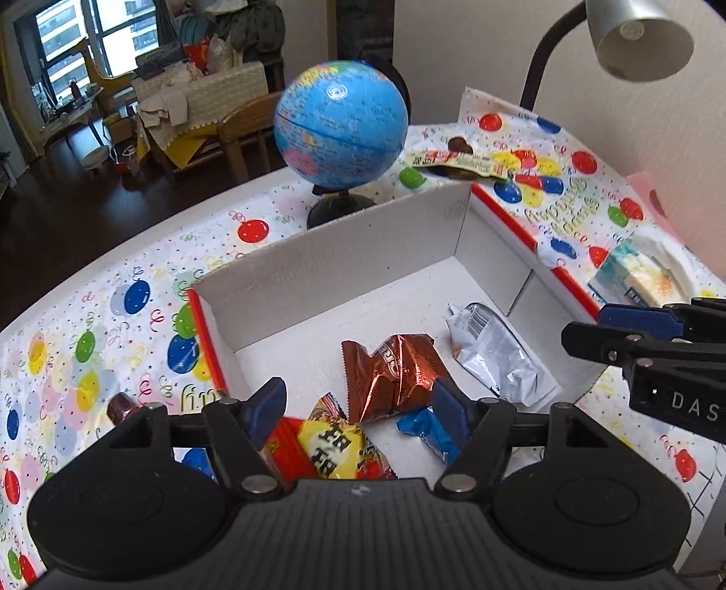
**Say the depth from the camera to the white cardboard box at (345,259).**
The depth of the white cardboard box at (345,259) is 311 mm.

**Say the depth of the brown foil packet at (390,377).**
The depth of the brown foil packet at (390,377) is 257 mm.

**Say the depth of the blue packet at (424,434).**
The depth of the blue packet at (424,434) is 259 mm.

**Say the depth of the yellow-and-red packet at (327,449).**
The depth of the yellow-and-red packet at (327,449) is 207 mm.

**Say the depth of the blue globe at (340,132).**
The depth of the blue globe at (340,132) is 269 mm.

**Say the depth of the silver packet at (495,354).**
The depth of the silver packet at (495,354) is 299 mm.

